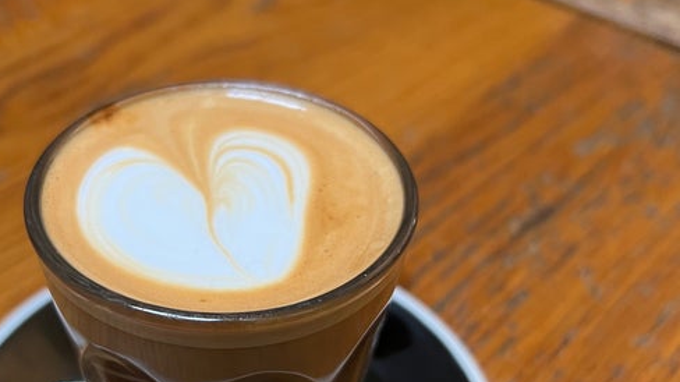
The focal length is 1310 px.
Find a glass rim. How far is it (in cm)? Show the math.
Location: (219, 315)
Opposite edges: (24, 220), (417, 209)
Size in the image = sqrt((417 - 24)^2 + (220 - 209)^2) = 393 px
Real size: about 8.0 cm
Distance from the camera = focal length * real size / size in the image = 1310 * 8.0 / 393 = 26.7 cm
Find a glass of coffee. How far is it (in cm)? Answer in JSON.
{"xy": [222, 286], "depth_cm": 27.2}
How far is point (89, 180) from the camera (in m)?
0.29
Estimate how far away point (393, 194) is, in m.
0.29
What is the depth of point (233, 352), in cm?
26.2
